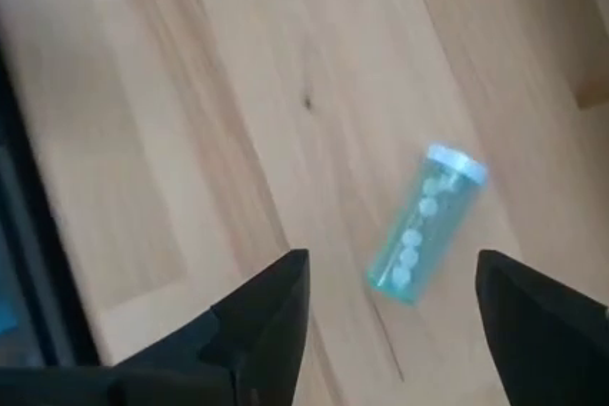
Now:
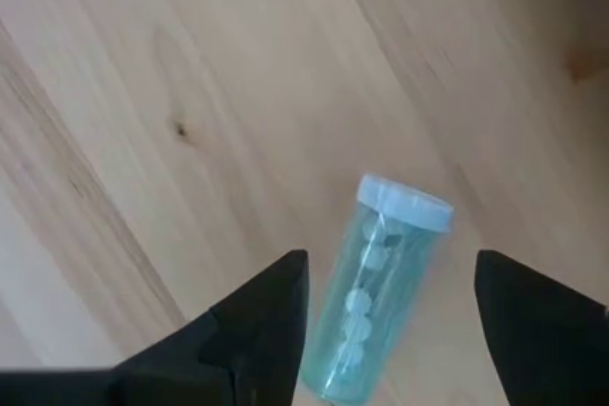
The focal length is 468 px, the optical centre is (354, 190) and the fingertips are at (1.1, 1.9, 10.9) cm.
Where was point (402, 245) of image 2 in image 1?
[449, 199]
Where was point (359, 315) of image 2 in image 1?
[410, 247]
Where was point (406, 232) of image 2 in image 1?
[454, 189]
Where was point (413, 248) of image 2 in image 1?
[457, 202]
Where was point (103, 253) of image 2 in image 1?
[241, 187]
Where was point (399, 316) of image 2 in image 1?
[440, 250]
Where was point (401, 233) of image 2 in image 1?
[449, 190]
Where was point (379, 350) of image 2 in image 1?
[421, 275]
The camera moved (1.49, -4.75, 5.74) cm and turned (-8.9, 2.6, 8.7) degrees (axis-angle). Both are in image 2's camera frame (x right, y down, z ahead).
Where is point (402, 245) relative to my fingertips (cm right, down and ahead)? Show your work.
Same point in image 1: (449, 199)
Lens distortion: small
With the camera's turn undone = (449, 199) rotated by (8.9, -2.6, -8.7) degrees = (423, 113)
Parallax in y = 113 − 245 = -132 px
Pixels from centre = 113 − 190 = -77 px
Depth = (focal length × move down − pixels from centre × move ahead) / parallax = (468 × (-4.75) − (-77) × 5.74) / (-132) = (-2223 − (-441.98)) / (-132) = -1781.02 / (-132) = 13.5 cm
Right of the camera = (x − centre x) × depth / focal length = (402 − 354) × 13.5 / 468 = 1.4 cm
Down from the camera = (y − centre y) × depth / focal length = (245 − 190) × 13.5 / 468 = 1.6 cm
From the fingertips = (right, down, depth) − fingertips = (1.4, 1.6, 13.5) − (1.1, 1.9, 10.9) = (0.3, -0.3, 2.6) cm
Between the fingers? no
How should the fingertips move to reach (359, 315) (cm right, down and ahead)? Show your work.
Same point in image 1: (410, 247)
Lens distortion: small
With the camera's turn undone = (410, 247) rotated by (8.9, -2.6, -8.7) degrees = (391, 167)
Parallax in y = 167 − 315 = -148 px
Pixels from centre = 167 − 190 = -23 px
Depth = (focal length × move down − pixels from centre × move ahead) / parallax = (468 × (-4.75) − (-23) × 5.74) / (-148) = (-2223 − (-132.02)) / (-148) = -2090.98 / (-148) = 14.1 cm
Right of the camera = (x − centre x) × depth / focal length = (359 − 354) × 14.1 / 468 = 0.2 cm
Down from the camera = (y − centre y) × depth / focal length = (315 − 190) × 14.1 / 468 = 3.8 cm
From the fingertips = (right, down, depth) − fingertips = (0.2, 3.8, 14.1) − (1.1, 1.9, 10.9) = (-0.9, 1.9, 3.2) cm
Between the fingers? no
